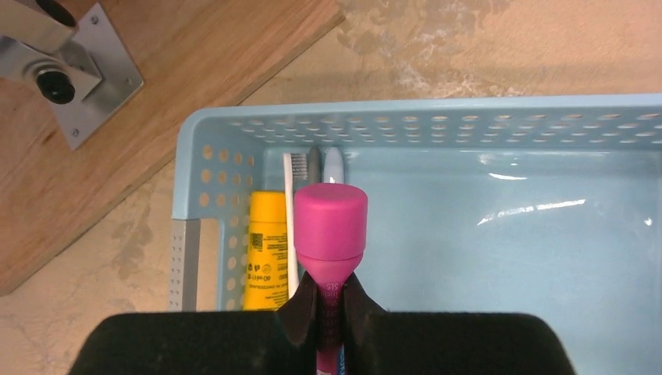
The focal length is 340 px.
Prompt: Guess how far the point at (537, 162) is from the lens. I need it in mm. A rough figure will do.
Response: The point at (537, 162) has a depth from the camera of 219 mm.

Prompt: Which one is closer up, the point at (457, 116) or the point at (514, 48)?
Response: When the point at (457, 116) and the point at (514, 48) are compared by distance to the camera, the closer is the point at (457, 116).

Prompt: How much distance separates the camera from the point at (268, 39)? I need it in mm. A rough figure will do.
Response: The depth at the point at (268, 39) is 266 mm.

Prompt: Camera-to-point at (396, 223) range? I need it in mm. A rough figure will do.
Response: The point at (396, 223) lies at roughly 243 mm from the camera.

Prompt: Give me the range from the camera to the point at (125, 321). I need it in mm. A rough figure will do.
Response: The distance between the lens and the point at (125, 321) is 34 mm.

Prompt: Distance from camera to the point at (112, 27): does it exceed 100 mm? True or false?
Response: true

